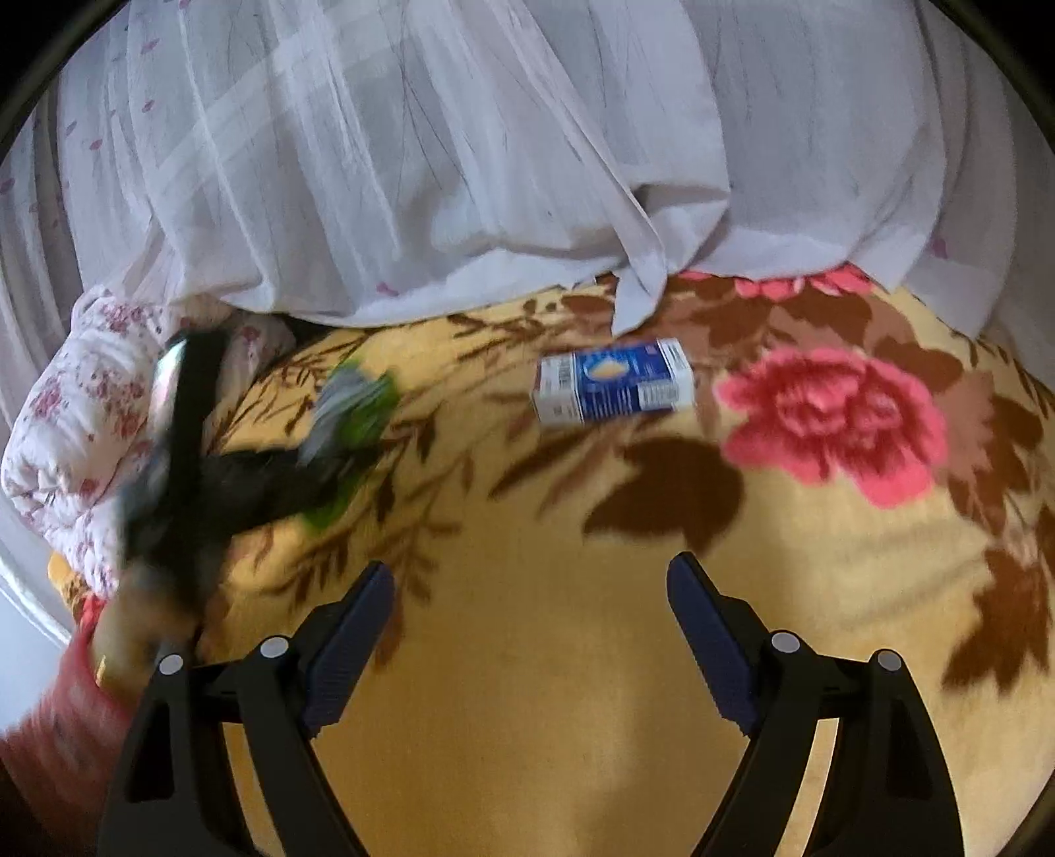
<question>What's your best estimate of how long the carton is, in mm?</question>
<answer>115</answer>
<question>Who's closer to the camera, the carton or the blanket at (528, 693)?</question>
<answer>blanket</answer>
